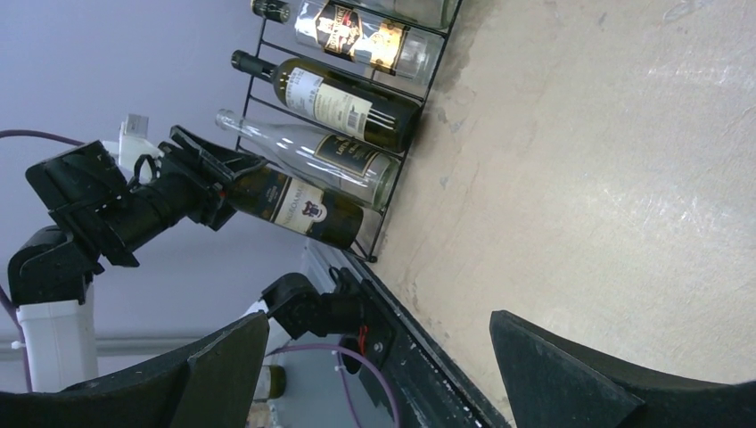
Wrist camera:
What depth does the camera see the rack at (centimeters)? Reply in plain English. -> It's 63.3 cm away.
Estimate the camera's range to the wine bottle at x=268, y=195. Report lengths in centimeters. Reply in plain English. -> It's 52.7 cm away.
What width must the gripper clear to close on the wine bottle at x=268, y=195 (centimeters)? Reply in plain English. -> About 7.0 cm.
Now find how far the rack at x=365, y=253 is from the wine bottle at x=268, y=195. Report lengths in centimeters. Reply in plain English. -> About 18.8 cm apart.
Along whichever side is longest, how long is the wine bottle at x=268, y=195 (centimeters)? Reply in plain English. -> 18.2 cm or so.
